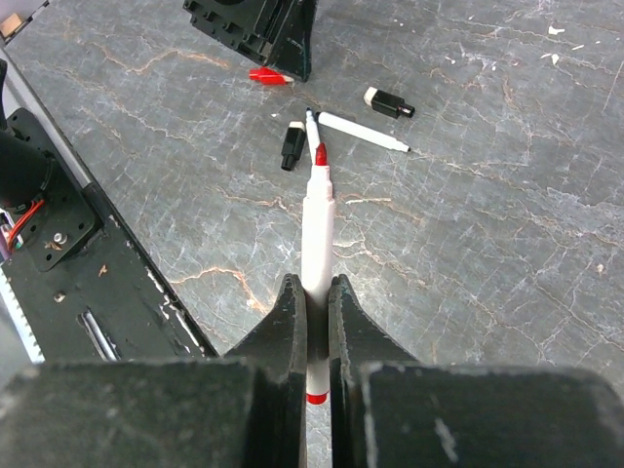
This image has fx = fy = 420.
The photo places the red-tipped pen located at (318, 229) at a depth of 12.2 cm.
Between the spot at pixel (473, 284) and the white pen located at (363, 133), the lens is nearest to the spot at pixel (473, 284).
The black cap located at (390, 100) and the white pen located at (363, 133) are 3.2 cm apart.
